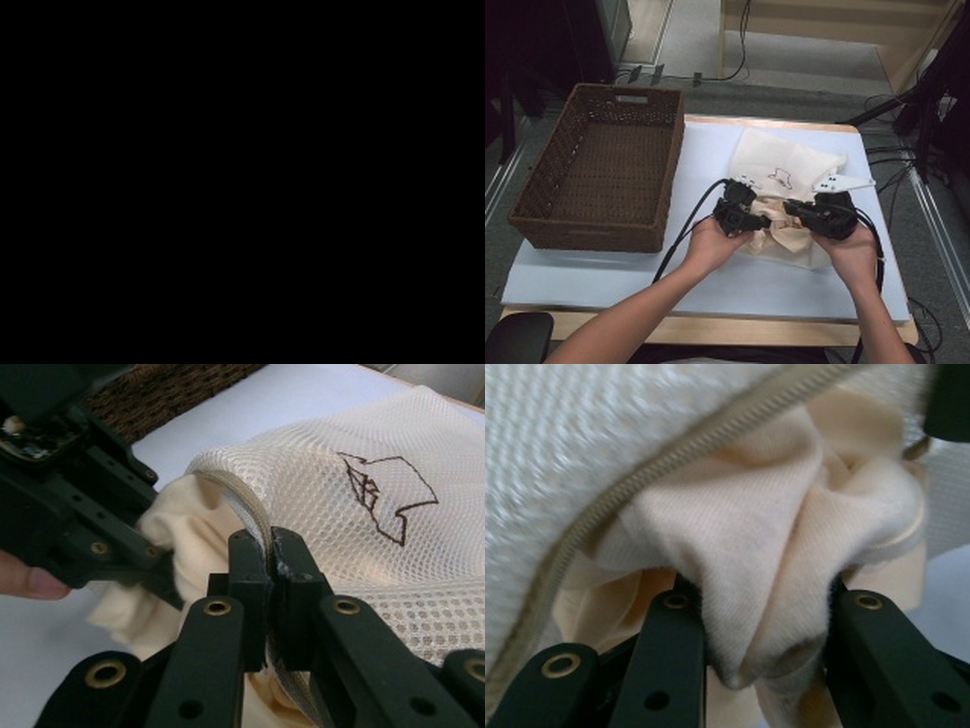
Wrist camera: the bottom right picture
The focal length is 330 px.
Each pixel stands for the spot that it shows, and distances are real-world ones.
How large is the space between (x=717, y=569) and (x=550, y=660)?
0.118ft

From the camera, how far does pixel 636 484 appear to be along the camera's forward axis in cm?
6.6

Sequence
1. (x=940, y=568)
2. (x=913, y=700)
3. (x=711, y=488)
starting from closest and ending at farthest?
(x=913, y=700) < (x=711, y=488) < (x=940, y=568)

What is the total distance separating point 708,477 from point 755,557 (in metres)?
0.020

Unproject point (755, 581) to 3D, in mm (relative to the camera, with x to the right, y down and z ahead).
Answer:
(6, 7, 69)

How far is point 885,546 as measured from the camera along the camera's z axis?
79mm

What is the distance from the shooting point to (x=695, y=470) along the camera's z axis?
0.233 feet

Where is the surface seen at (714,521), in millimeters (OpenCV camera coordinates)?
(-3, -5, 67)

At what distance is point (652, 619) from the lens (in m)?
0.070

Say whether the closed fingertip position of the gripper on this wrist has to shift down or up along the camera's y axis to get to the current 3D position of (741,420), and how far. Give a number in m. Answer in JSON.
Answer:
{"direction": "up", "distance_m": 0.030}

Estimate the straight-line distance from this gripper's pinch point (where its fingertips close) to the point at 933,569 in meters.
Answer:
0.182

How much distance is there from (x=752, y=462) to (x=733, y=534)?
1.8 cm

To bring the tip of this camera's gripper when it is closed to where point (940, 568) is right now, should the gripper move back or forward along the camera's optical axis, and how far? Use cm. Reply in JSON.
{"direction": "forward", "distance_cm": 12.4}

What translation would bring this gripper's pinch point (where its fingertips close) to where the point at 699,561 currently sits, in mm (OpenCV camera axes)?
(-13, -3, -46)

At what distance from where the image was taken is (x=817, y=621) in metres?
0.072

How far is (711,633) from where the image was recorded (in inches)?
2.77

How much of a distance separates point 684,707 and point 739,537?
33 millimetres

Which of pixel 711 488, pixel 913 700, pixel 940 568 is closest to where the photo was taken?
pixel 913 700

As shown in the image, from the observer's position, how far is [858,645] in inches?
2.50

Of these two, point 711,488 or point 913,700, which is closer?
point 913,700

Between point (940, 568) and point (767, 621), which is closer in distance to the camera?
point (767, 621)

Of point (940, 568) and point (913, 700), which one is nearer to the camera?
point (913, 700)

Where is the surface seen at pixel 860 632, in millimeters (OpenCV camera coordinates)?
(26, 17, 65)

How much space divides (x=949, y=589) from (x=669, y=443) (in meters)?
0.241

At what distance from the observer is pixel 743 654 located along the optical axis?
0.238ft

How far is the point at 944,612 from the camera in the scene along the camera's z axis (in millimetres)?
222
